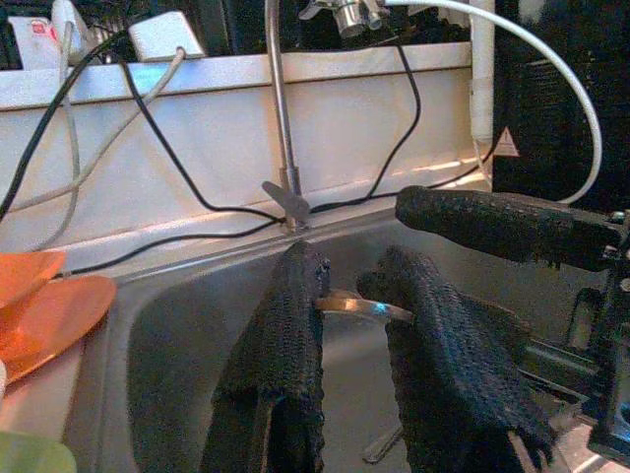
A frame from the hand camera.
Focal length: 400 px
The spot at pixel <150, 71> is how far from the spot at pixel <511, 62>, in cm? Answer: 47.0
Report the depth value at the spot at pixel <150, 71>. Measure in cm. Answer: 46.1
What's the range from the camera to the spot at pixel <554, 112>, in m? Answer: 0.506
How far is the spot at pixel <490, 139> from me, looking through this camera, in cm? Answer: 61.2
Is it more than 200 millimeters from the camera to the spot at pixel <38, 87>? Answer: yes
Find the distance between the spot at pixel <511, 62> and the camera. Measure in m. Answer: 0.543
